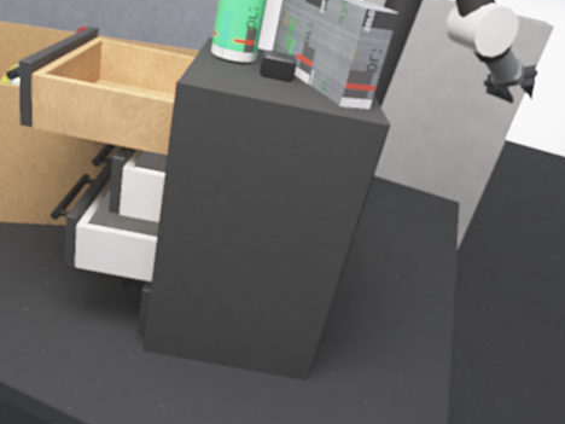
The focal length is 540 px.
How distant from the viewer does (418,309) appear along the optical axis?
861 millimetres

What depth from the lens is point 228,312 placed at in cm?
61.8

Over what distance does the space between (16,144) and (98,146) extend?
0.116 m

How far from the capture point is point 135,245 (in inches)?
23.57

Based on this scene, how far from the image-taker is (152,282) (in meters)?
0.599

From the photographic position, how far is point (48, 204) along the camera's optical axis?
2.705 feet

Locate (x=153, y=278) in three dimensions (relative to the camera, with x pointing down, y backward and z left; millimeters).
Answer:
(75, -596, 146)

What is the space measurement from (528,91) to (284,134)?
75.7 cm

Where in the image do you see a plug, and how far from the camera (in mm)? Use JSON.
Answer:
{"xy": [278, 65], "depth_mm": 579}

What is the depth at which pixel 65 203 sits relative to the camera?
0.656 m

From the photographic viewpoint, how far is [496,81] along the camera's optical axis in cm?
106.1

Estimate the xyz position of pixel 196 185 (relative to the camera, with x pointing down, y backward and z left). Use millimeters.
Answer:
(-27, -544, 89)

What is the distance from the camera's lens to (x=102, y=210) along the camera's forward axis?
65.7 centimetres

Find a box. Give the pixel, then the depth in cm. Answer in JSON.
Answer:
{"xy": [333, 40], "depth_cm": 54.9}
